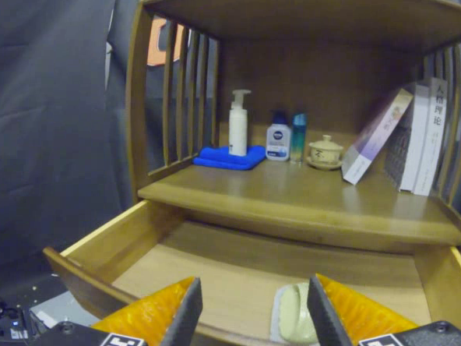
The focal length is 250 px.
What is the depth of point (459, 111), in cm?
33.0
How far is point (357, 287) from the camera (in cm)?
33.9
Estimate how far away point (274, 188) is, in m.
0.45
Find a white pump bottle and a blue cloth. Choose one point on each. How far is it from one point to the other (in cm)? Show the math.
White pump bottle: pixel (237, 114), depth ≈ 59.1 cm
Blue cloth: pixel (212, 157), depth ≈ 56.7 cm
Difference across the image ≈ 13.5 cm
Depth difference = 59.1 - 56.7 = 2.4 cm
Distance = sqrt(difference across the image^2 + depth difference^2) = sqrt(13.5^2 + 2.4^2) = 13.7 cm
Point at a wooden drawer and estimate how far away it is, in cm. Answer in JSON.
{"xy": [154, 248], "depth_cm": 42.0}
